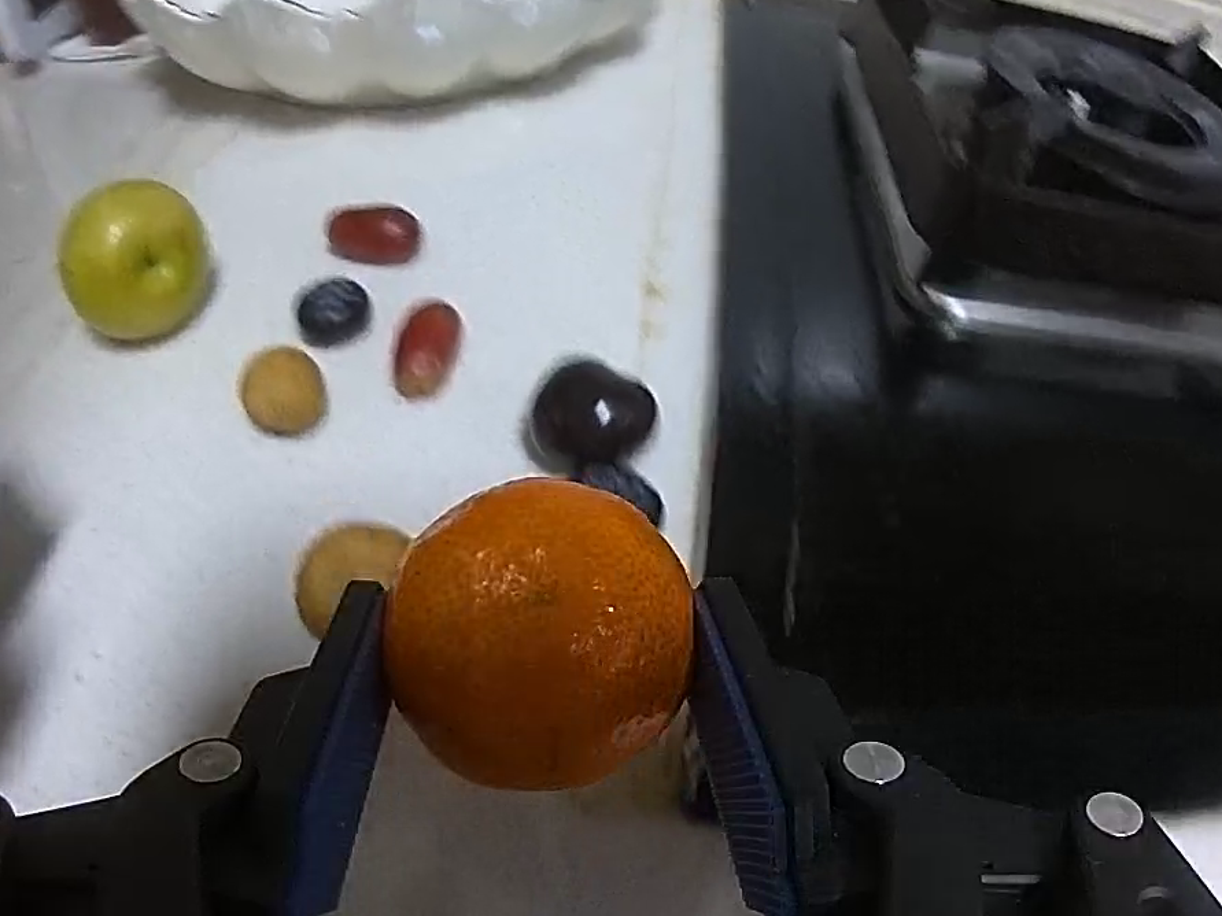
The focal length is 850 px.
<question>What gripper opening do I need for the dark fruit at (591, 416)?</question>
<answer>0.030 meters wide.</answer>
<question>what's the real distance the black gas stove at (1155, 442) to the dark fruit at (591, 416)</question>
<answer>Close to 0.164 meters.</answer>
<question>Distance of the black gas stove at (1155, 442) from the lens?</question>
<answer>The camera is 0.194 meters from the black gas stove at (1155, 442).</answer>
